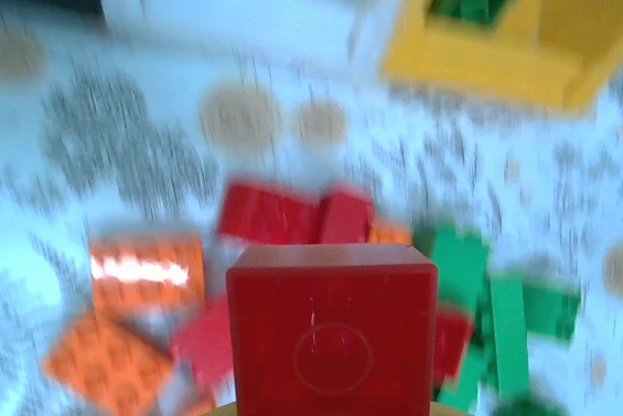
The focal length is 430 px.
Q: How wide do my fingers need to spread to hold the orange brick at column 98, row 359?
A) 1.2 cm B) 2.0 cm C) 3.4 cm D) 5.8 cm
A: C
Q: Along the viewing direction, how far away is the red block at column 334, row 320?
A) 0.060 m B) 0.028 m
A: A
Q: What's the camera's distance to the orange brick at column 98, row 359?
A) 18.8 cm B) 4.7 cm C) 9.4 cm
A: A
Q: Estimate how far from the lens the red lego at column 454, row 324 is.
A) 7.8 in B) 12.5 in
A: A
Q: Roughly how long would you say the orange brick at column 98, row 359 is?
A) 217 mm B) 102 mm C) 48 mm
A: C
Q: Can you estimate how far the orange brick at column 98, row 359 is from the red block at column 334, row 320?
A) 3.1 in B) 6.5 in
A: B
